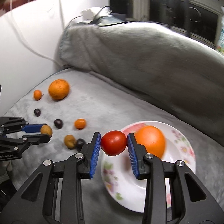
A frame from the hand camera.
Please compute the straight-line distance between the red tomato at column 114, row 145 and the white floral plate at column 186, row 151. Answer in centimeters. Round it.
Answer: 16 centimeters
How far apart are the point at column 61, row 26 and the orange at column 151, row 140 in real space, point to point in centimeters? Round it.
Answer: 54 centimeters
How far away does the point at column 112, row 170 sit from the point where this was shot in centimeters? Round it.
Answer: 16 centimeters
